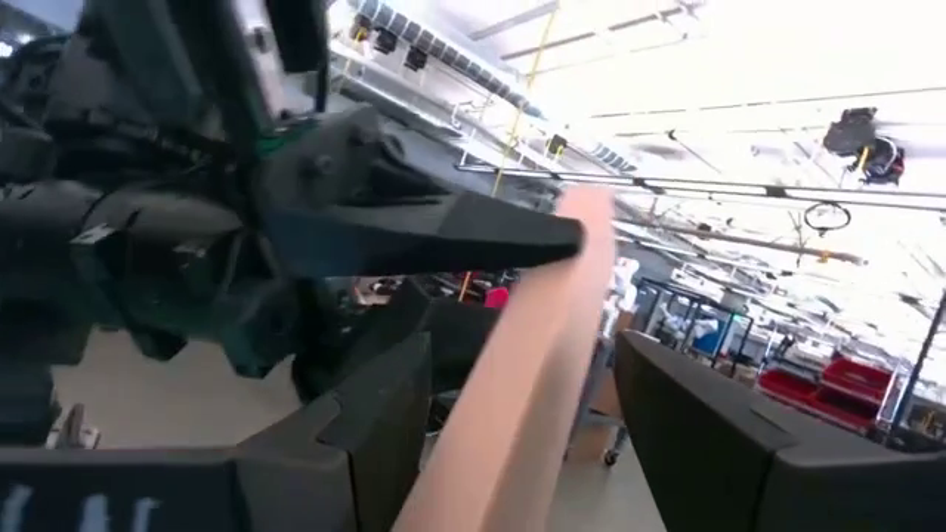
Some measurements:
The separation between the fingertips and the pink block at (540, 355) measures 13 mm.
